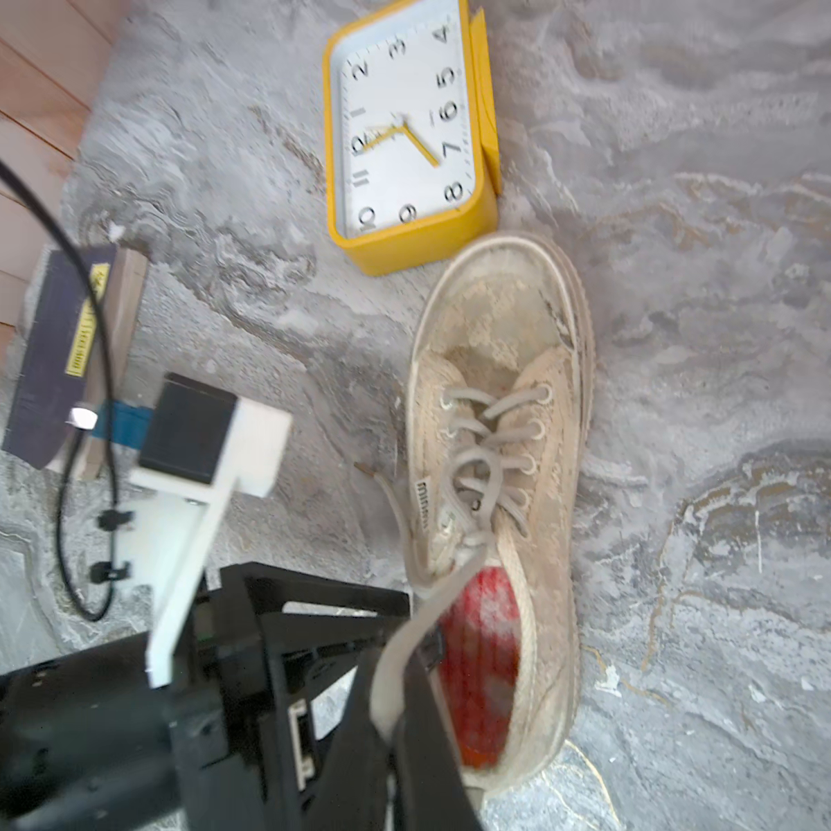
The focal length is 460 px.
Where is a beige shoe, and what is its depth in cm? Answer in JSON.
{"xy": [467, 410], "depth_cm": 22.0}
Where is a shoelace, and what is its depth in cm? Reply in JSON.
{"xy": [471, 494], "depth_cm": 20.6}
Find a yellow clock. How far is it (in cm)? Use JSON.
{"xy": [407, 84], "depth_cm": 28.9}
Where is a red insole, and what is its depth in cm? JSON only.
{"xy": [481, 621], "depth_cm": 18.0}
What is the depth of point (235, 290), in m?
0.364
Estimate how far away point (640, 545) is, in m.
0.236
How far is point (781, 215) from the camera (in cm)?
23.2
